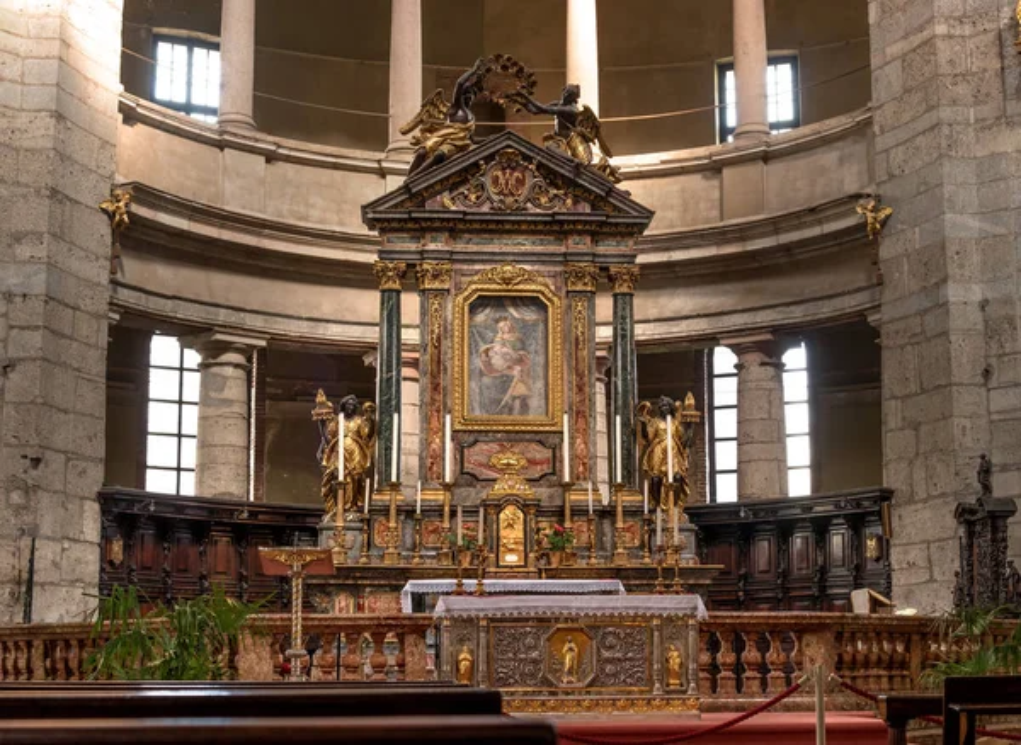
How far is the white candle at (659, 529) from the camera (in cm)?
1447.7
